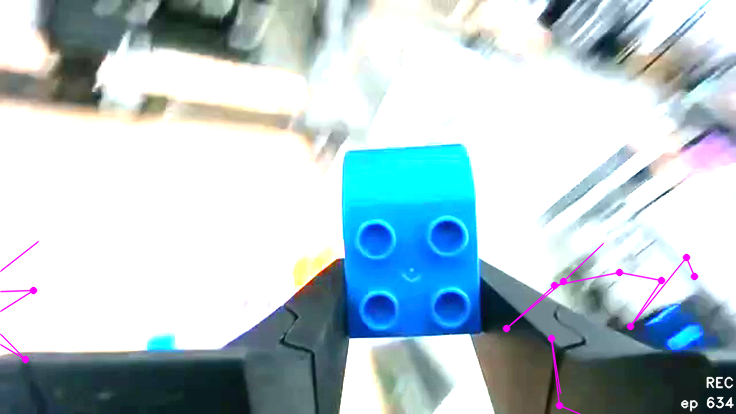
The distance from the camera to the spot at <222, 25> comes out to 2.1 meters.
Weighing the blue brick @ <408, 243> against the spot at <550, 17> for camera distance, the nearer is the blue brick @ <408, 243>.
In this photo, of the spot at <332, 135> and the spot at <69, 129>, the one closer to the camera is the spot at <69, 129>.
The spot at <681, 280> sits 2.1 meters from the camera.
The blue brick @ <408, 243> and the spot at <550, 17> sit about 6.2 meters from each other.
